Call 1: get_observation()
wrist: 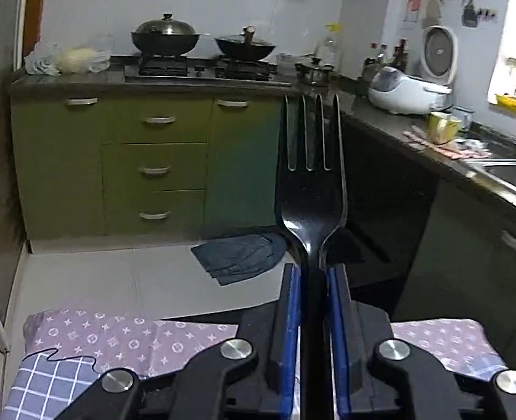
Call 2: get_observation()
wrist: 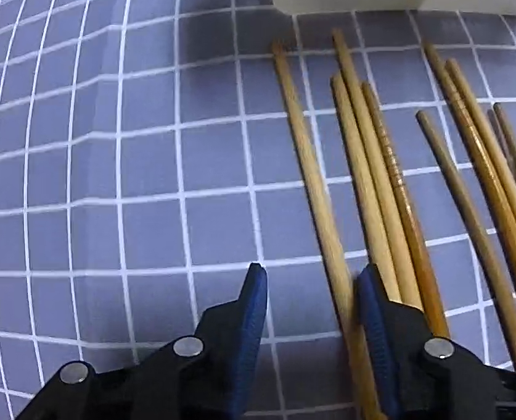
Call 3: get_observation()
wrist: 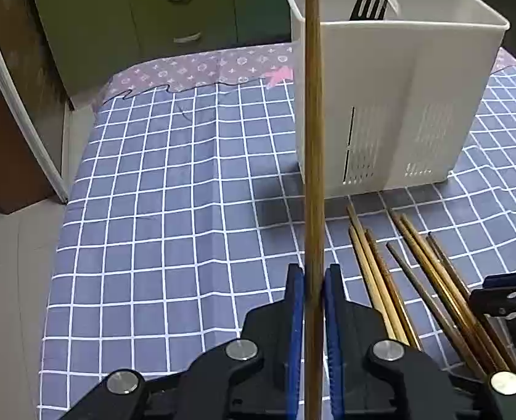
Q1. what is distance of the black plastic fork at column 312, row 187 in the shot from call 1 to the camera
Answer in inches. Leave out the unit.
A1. 5.6

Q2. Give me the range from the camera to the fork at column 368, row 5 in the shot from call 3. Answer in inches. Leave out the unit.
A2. 9.0

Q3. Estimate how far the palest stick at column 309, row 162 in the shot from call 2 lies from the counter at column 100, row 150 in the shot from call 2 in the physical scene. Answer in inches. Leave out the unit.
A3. 3.4

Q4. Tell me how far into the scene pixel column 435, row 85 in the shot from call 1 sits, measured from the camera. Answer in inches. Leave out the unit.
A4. 54.2

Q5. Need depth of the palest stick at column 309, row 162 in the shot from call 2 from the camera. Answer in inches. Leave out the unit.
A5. 5.4

